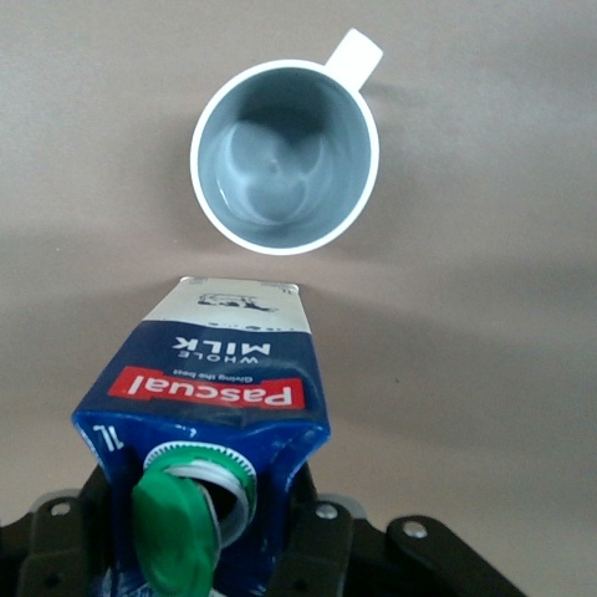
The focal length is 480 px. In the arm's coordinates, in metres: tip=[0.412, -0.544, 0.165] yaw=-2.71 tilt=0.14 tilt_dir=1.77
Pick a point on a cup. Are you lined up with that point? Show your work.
Cup: at (284, 156)
Going straight down, the gripper lands at: (229, 340)
Offset right in the picture: about 0.037 m
Offset up in the picture: about 0.119 m
Picture right, in the arm's axes = (cos(yaw), sin(yaw)) = (cos(-2.71), sin(-2.71)) = (-0.908, -0.418)
Picture up, in the arm's axes = (-sin(yaw), cos(yaw)) = (0.418, -0.908)
Move = offset right * picture right + offset up * picture up = 0.037 * (-0.908, -0.418) + 0.119 * (0.418, -0.908) = (0.016, -0.124) m
Target = tip + move = (0.412, -0.544) + (0.016, -0.124) = (0.428, -0.668) m
Distance to move = sqrt(0.016^2 + (-0.124)^2) = 0.125 m
Lined up (within 0.02 m)? 0.125 >= 0.02, so no
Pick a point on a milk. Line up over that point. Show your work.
Milk: at (208, 373)
Going straight down, the gripper lands at: (229, 340)
Offset right in the picture: about 0.003 m
Offset up in the picture: about 0.043 m, after correcting for the viewing angle (in raw pixels, the point is below the landing spot)
Picture right, in the arm's axes = (cos(yaw), sin(yaw)) = (cos(-2.71), sin(-2.71)) = (-0.908, -0.418)
Picture up, in the arm's axes = (-sin(yaw), cos(yaw)) = (0.418, -0.908)
Move = offset right * picture right + offset up * picture up = 0.003 * (-0.908, -0.418) + 0.043 * (0.418, -0.908) = (0.015, -0.040) m
Target = tip + move = (0.412, -0.544) + (0.015, -0.040) = (0.427, -0.584) m
Distance to move = sqrt(0.015^2 + (-0.040)^2) = 0.043 m
Lined up already (within 0.02 m)? 0.043 >= 0.02, so no
